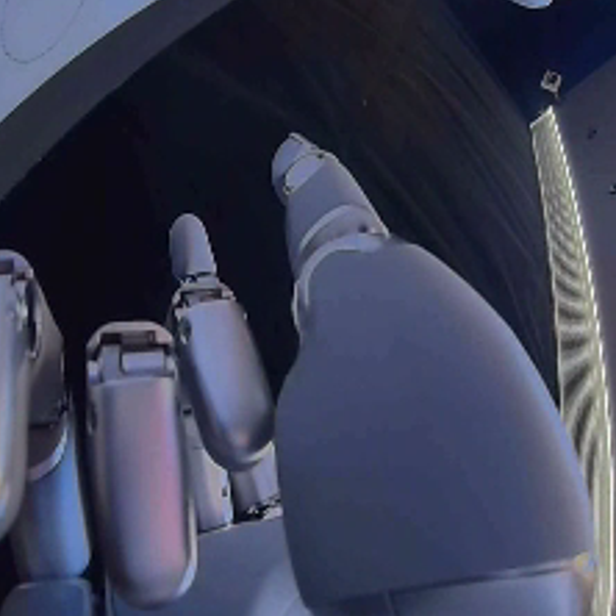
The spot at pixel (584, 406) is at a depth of 166 centimetres.
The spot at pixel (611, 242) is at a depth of 184 centimetres.
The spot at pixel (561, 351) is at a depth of 190 centimetres.
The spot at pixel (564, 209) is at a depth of 223 centimetres.
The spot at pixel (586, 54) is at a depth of 226 centimetres.
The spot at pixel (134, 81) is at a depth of 34 centimetres.
